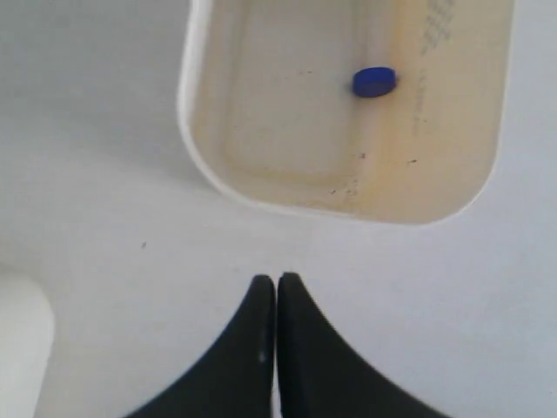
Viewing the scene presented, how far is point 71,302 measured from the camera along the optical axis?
317 mm

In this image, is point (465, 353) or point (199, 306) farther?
point (465, 353)

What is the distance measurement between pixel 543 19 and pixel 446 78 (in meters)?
0.226

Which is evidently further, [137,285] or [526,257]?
[526,257]

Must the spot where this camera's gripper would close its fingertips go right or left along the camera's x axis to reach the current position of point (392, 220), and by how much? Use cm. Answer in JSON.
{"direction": "right", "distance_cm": 7.2}

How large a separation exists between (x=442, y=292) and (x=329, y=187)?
141mm

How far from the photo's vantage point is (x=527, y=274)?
0.408 metres

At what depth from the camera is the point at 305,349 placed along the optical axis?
79 mm

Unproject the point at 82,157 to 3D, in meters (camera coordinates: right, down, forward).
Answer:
(-0.147, -0.026, 0.326)

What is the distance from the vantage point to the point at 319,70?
1.217ft

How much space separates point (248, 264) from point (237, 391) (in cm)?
28.6

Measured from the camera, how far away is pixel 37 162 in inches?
12.57

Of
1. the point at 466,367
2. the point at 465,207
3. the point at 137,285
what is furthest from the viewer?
the point at 466,367

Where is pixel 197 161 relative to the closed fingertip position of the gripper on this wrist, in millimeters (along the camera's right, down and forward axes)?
(-39, -47, 93)

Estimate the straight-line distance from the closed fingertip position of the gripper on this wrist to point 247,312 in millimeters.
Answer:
28

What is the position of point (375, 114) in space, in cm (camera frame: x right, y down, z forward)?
(8.6, -6.7, 37.4)

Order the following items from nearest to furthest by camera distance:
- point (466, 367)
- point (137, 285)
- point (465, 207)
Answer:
point (465, 207)
point (137, 285)
point (466, 367)

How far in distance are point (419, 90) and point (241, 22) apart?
155mm

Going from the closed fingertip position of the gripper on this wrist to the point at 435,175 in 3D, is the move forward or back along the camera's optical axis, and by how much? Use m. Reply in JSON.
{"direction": "forward", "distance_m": 0.161}

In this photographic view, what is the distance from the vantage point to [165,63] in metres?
0.346

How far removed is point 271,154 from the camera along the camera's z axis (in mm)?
356

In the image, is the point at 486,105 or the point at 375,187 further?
the point at 375,187

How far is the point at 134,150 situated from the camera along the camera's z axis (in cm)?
33.5

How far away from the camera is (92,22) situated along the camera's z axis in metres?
0.336

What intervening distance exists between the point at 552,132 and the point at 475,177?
24.7 centimetres

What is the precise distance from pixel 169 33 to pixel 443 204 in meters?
0.248

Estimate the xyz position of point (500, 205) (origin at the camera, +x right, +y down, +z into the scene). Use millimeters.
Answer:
(210, 13, 407)
